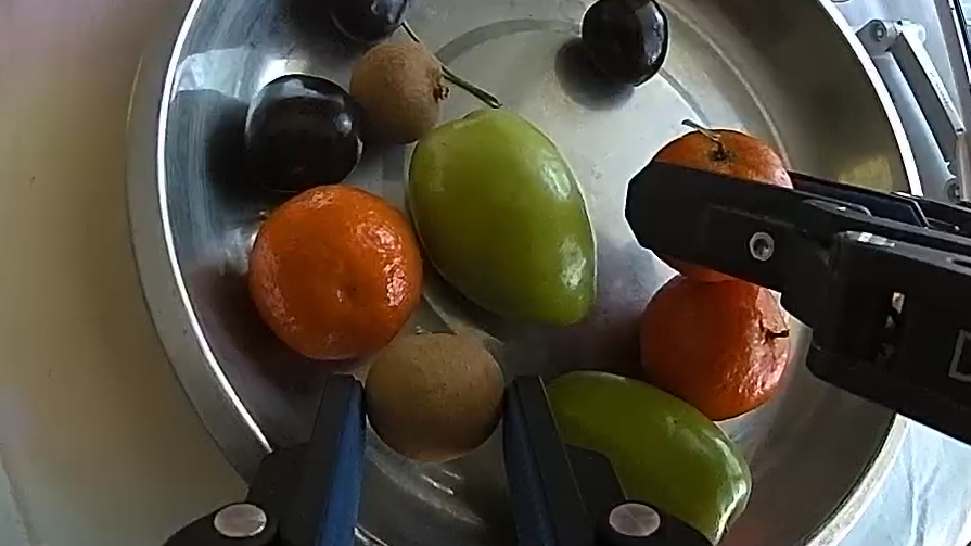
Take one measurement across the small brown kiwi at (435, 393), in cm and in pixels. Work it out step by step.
Actual span ≈ 2.4 cm
Edges: (435, 332), (435, 461)
Apparent span = 461 − 332 = 129 px
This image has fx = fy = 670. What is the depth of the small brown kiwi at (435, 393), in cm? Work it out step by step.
Distance from the camera = focal length × actual span ÷ apparent span = 670 × 2.4 ÷ 129 = 12.5 cm
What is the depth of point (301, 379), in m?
0.139
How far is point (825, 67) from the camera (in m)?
0.200
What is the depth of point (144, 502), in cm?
12.7
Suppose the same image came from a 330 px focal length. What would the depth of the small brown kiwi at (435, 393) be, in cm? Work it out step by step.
Distance from the camera = focal length × actual span ÷ apparent span = 330 × 2.4 ÷ 129 = 6.1 cm
